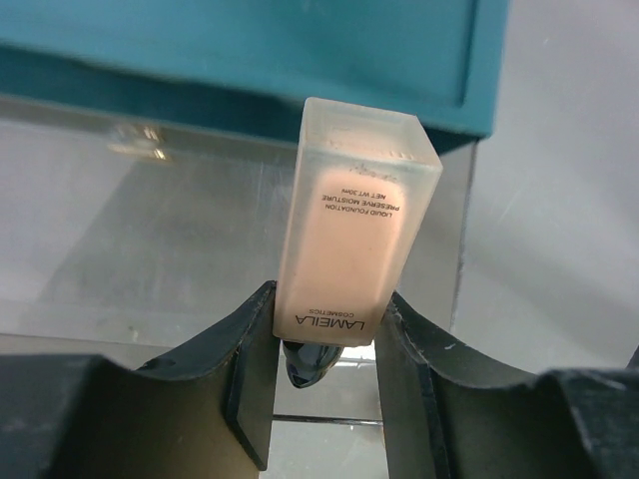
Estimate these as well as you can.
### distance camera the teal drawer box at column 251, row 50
14.1 centimeters

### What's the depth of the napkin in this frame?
not found

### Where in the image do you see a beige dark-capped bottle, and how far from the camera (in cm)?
column 354, row 226, 9.8 centimeters

